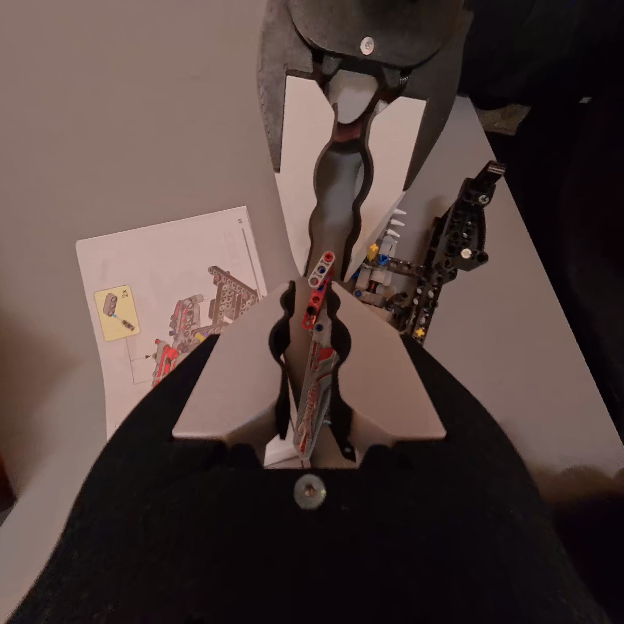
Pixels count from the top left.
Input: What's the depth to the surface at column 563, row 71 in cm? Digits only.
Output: 22.1
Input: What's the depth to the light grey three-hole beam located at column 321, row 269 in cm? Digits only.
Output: 15.4
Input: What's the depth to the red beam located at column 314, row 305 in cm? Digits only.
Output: 16.3
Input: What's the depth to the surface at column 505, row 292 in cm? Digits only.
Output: 21.9
